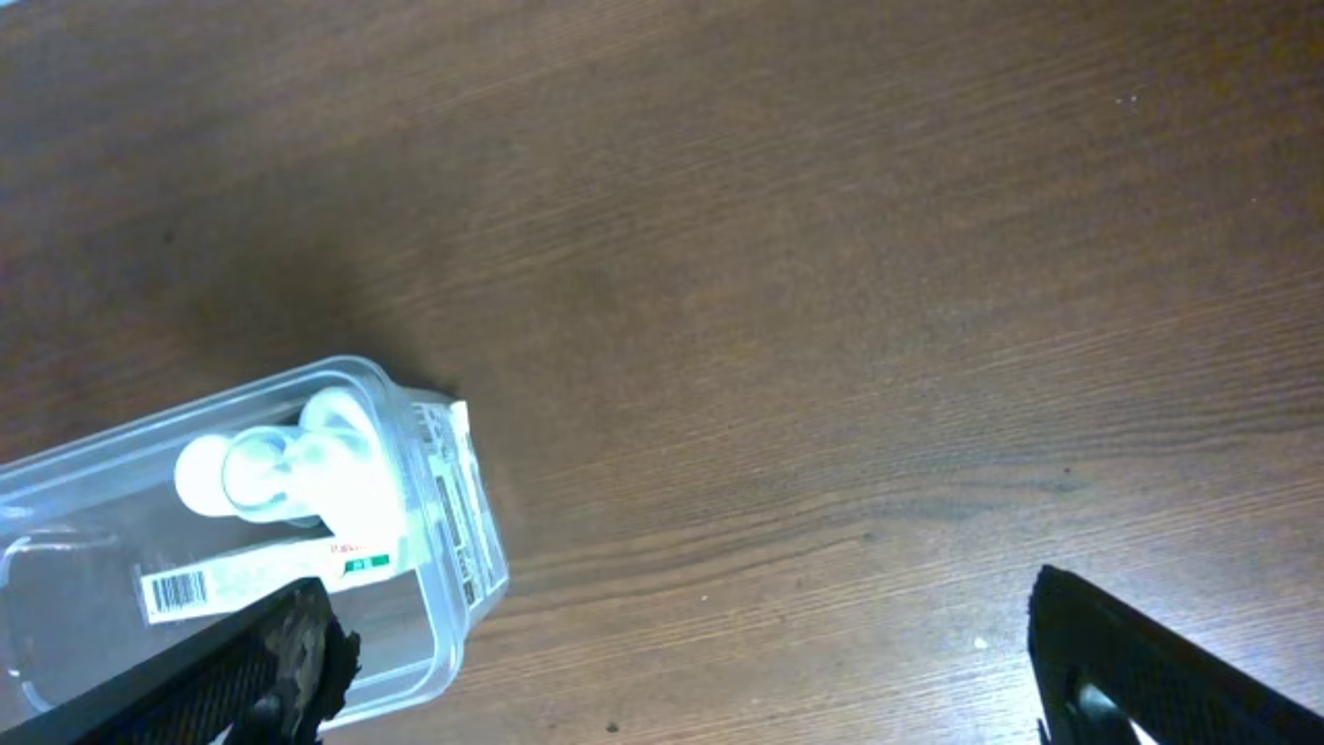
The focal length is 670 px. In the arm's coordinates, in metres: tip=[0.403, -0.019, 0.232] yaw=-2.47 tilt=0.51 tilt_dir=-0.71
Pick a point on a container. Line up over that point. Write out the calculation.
Container: at (98, 526)
Where the gripper would land: (710, 475)
Gap right in the picture ~ -0.341 m
Gap up in the picture ~ -0.033 m
Picture right, in the arm's axes = (cos(yaw), sin(yaw)) = (cos(-2.47), sin(-2.47)) = (-0.783, -0.622)
Picture up, in the arm's axes = (-sin(yaw), cos(yaw)) = (0.622, -0.783)
Move = gap right * picture right + gap up * picture up = -0.341 * (-0.783, -0.622) + (-0.033) * (0.622, -0.783) = (0.246, 0.238) m
New position = tip + move = (0.403, -0.019) + (0.246, 0.238) = (0.649, 0.219) m
Length of the move = sqrt(0.246**2 + 0.238**2) = 0.342 m
Lined up to begin with (within 0.02 m)? 0.342 >= 0.02, so no
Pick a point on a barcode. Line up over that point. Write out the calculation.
Barcode: at (181, 588)
Where the gripper would land: (710, 475)
Gap right in the picture ~ -0.241 m
Gap up in the picture ~ -0.050 m
Picture right, in the arm's axes = (cos(yaw), sin(yaw)) = (cos(-2.47), sin(-2.47)) = (-0.783, -0.622)
Picture up, in the arm's axes = (-sin(yaw), cos(yaw)) = (0.622, -0.783)
Move = gap right * picture right + gap up * picture up = -0.241 * (-0.783, -0.622) + (-0.050) * (0.622, -0.783) = (0.158, 0.189) m
New position = tip + move = (0.403, -0.019) + (0.158, 0.189) = (0.561, 0.170) m
Length of the move = sqrt(0.158**2 + 0.189**2) = 0.246 m
Lined up to begin with (within 0.02 m)? 0.246 >= 0.02, so no
